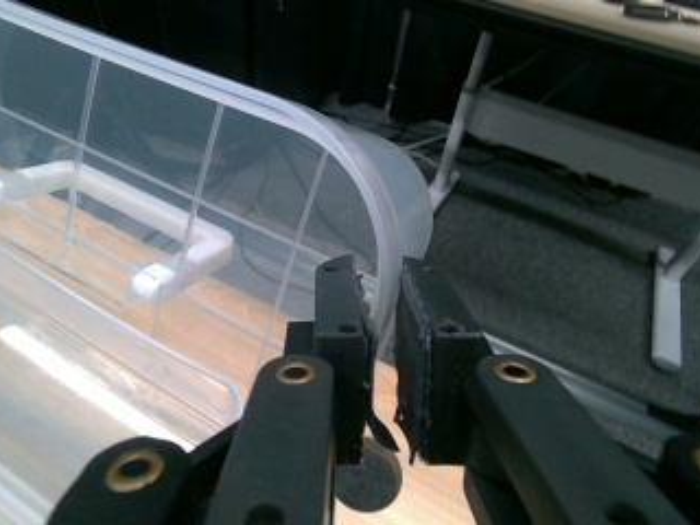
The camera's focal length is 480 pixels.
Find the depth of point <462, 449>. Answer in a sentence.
The depth is 0.08 metres.

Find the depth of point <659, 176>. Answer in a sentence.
The depth is 1.34 metres.

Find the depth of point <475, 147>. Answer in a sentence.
The depth is 1.92 metres.

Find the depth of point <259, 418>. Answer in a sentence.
The depth is 0.06 metres.

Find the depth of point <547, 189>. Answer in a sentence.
The depth is 1.77 metres.

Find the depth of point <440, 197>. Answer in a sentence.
The depth is 1.61 metres.

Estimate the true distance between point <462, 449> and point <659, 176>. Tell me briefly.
Approximately 1.54 metres.

